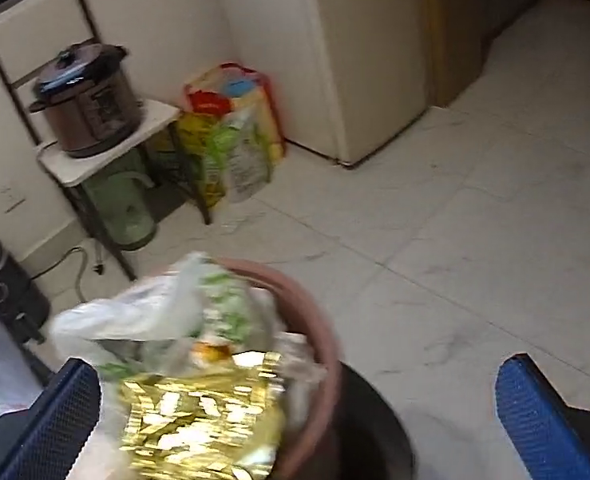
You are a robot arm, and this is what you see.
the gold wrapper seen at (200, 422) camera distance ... 0.34 m
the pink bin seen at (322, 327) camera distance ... 0.40 m
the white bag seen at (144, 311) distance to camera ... 0.38 m
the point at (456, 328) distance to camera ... 1.16 m
